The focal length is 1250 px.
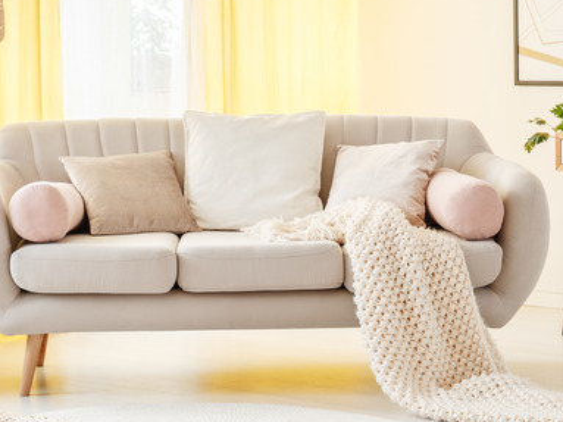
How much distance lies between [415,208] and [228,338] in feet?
3.55

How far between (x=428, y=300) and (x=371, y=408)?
33 centimetres

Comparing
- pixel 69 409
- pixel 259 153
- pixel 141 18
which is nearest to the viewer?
pixel 69 409

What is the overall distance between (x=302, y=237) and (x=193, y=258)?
321 millimetres

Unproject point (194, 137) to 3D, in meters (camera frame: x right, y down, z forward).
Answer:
(-0.28, -0.24, 4.09)

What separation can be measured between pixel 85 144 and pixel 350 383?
3.81ft

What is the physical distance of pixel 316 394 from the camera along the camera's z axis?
3.59 meters

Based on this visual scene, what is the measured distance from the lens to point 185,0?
5044 mm

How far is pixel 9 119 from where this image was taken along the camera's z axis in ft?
14.8

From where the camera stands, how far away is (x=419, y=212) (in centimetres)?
377

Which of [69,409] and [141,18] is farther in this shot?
[141,18]

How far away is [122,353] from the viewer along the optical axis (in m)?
4.28

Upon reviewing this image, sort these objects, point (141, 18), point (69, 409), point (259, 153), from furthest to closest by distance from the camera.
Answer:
point (141, 18), point (259, 153), point (69, 409)

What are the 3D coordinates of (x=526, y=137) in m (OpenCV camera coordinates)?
(1.02, -0.30, 5.15)

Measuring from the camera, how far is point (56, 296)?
3468mm

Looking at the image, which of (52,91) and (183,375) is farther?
(52,91)

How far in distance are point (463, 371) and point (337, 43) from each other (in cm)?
250

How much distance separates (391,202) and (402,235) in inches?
11.2

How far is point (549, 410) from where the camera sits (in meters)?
3.18

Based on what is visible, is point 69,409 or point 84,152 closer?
point 69,409

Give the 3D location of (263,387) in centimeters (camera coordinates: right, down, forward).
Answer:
(-5, 52, 372)

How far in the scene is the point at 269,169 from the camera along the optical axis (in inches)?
157

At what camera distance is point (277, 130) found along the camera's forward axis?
13.4 ft
